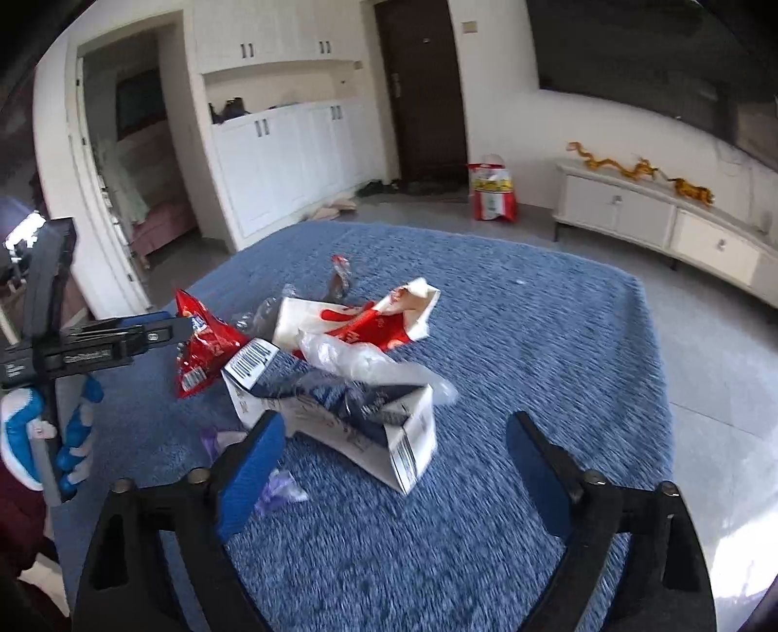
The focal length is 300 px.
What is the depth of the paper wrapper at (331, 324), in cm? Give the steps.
True size ≈ 11.7 cm
Endpoints: (274, 333), (431, 309)
Size in the image = √((431 − 274)² + (333 − 309)²) = 159 px
Depth = focal length × true size / size in the image = 300 × 11.7 / 159 = 22.1 cm
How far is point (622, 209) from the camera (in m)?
1.01
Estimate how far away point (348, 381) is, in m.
0.15
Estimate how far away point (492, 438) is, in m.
0.16
